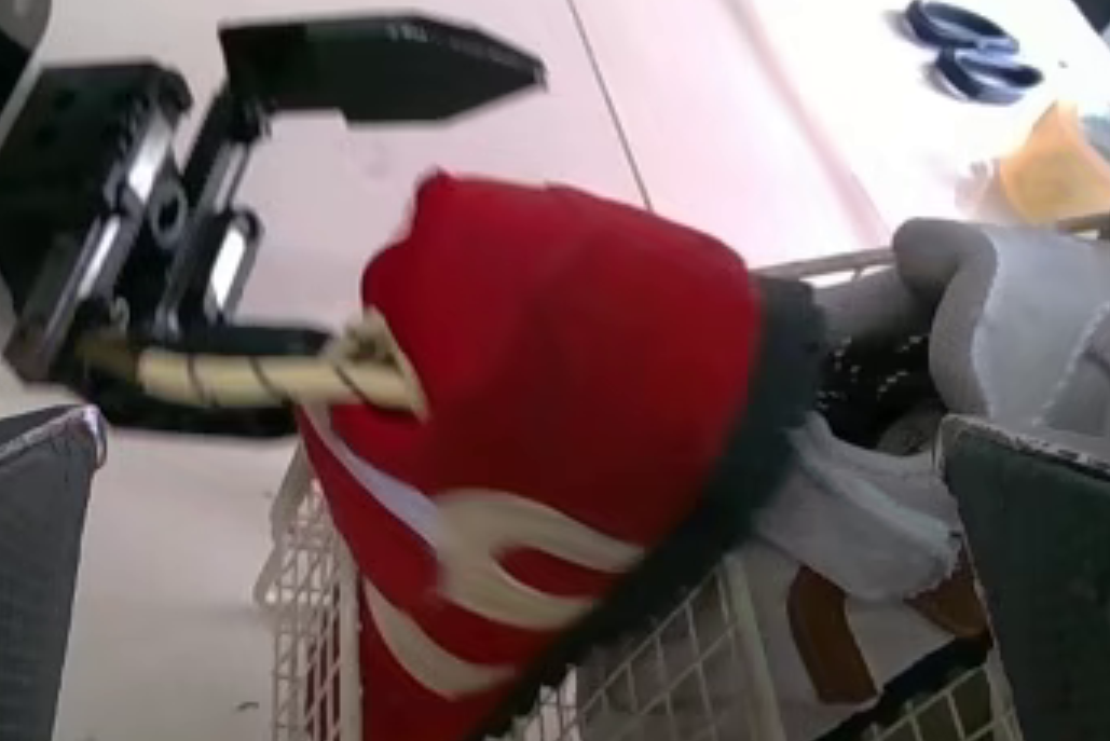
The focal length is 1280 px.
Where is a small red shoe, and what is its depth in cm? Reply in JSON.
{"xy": [619, 386], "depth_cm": 18.2}
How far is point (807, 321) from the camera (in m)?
0.190
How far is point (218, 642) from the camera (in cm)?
34.1
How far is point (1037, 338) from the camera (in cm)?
18.2
